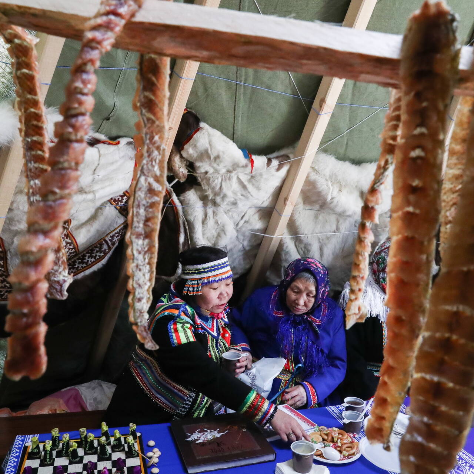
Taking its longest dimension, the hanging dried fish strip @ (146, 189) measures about 0.5 m.
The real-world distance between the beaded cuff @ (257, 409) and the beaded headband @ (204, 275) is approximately 0.5 m.
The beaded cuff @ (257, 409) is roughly 0.1 m across.
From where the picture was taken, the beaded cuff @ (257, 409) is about 2.1 m away.
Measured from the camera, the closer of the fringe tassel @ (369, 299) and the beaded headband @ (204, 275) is the beaded headband.
